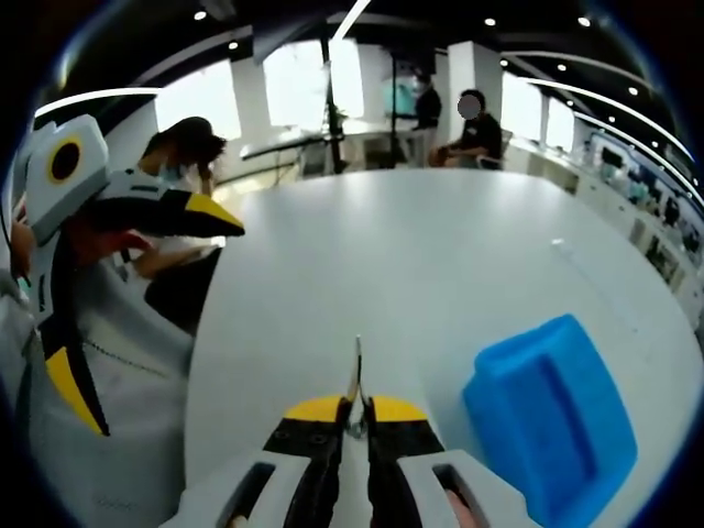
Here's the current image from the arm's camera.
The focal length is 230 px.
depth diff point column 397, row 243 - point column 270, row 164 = -302.4 centimetres.
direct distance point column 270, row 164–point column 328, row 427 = 409.0 centimetres.
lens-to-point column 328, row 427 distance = 7.1 centimetres.
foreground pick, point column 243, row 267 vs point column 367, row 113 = Point column 243, row 267.
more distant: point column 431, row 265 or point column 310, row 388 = Point column 431, row 265.
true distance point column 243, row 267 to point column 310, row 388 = 21.6 centimetres.
